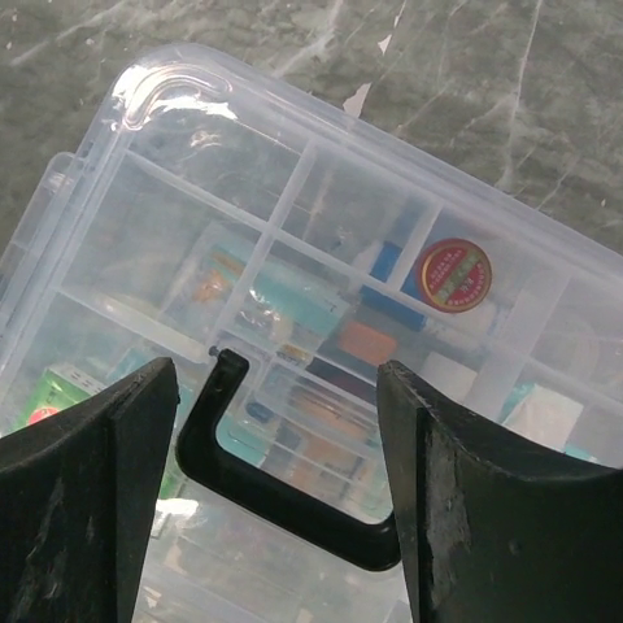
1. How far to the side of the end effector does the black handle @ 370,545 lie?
It comes to 1.0 inches right.
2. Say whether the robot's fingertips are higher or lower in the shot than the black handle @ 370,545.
In the shot, the robot's fingertips appear higher than the black handle @ 370,545.
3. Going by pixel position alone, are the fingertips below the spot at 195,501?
No.
